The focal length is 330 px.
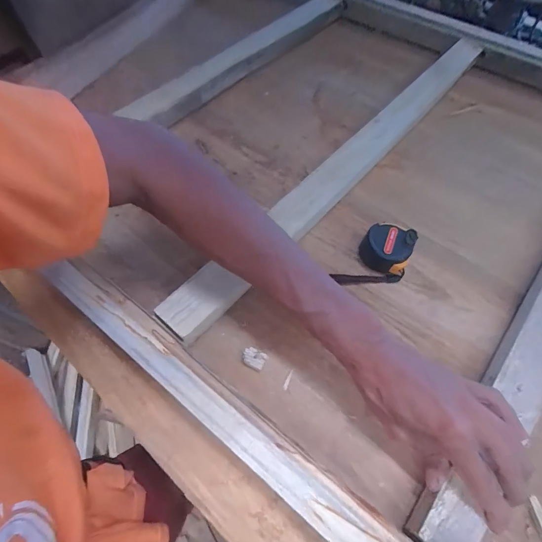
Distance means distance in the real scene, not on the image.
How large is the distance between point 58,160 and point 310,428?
305mm

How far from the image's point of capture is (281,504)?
0.30 metres

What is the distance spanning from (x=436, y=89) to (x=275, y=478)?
1.973 ft

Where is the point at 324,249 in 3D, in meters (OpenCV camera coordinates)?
(0.068, -0.027, 0.427)

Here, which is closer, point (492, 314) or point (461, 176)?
point (492, 314)

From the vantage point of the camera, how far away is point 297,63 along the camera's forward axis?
64.0 cm

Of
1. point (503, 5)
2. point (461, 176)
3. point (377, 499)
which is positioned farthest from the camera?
point (503, 5)

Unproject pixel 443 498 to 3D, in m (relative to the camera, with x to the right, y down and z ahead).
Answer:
(0.139, 0.184, 0.270)

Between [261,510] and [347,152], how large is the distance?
1.380 feet

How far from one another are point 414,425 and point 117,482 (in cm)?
33.2

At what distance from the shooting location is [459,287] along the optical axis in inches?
16.05

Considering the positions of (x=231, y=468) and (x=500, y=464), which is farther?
(x=231, y=468)

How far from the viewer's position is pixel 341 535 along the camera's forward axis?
0.824ft

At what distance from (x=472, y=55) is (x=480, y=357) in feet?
1.80

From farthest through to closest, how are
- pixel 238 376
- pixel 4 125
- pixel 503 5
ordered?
1. pixel 503 5
2. pixel 238 376
3. pixel 4 125

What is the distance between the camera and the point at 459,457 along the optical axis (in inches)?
9.78

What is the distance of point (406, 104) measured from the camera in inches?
20.44

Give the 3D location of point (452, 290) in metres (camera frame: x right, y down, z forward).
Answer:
(0.221, 0.024, 0.405)

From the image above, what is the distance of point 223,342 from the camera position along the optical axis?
37.0 cm

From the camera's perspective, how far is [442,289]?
405 mm

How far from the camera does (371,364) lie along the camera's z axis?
28.5 cm

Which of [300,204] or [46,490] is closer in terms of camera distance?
[46,490]

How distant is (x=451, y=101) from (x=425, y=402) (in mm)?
541
